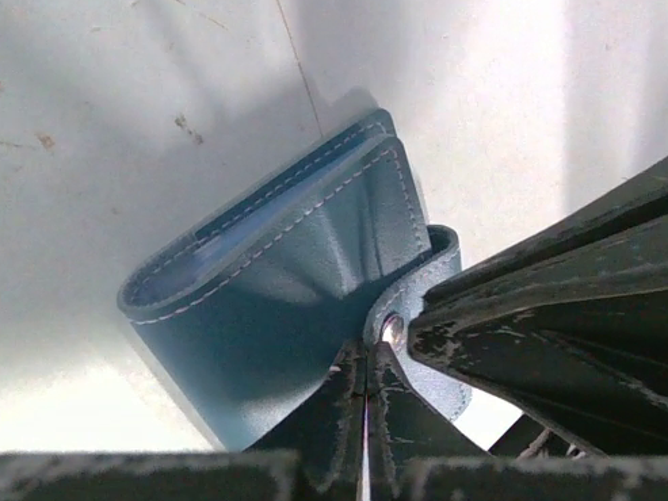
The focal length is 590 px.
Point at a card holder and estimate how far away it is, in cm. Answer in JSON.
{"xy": [258, 308], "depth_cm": 12.4}
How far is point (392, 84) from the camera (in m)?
0.149
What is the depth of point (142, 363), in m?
0.130
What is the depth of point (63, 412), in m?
0.121
